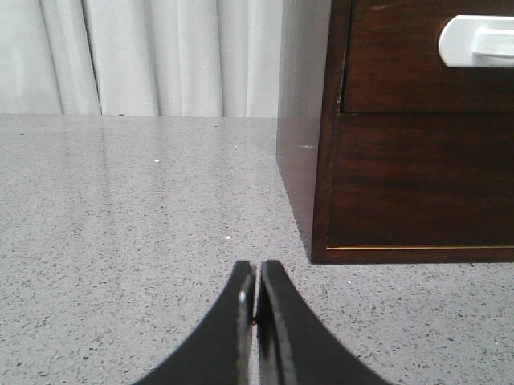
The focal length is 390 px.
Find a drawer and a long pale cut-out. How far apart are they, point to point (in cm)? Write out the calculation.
Drawer: pixel (418, 72), depth ≈ 25.6 cm
Long pale cut-out: pixel (478, 41), depth ≈ 24.3 cm
Offset in the image plane ≈ 3.5 cm
Depth offset = 25.6 - 24.3 = 1.3 cm
Straight-line distance = sqrt(offset in the image plane^2 + depth offset^2) = sqrt(3.5^2 + 1.3^2) = 3.7 cm
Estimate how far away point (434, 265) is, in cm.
30.5
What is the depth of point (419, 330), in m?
0.243
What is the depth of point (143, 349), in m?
0.225
